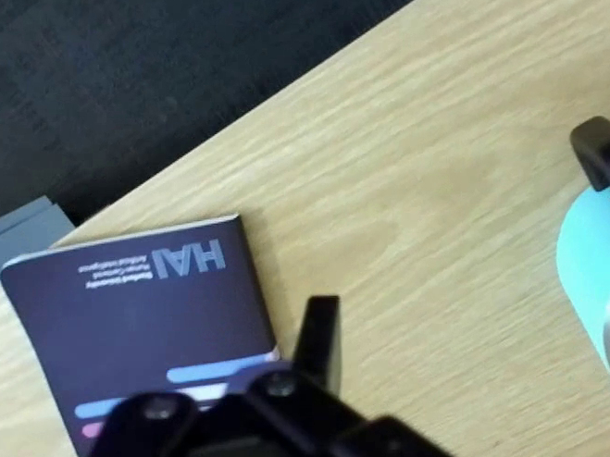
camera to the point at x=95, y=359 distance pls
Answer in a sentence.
It's 413 millimetres away.
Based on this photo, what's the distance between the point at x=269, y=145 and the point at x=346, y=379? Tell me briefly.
About 147 millimetres.
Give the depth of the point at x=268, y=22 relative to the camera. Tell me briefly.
Around 1140 millimetres.
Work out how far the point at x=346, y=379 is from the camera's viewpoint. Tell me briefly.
Around 407 millimetres.
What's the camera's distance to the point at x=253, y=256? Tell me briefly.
Depth: 389 millimetres.
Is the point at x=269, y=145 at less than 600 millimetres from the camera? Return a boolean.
true
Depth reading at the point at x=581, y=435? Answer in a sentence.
It's 393 millimetres away.
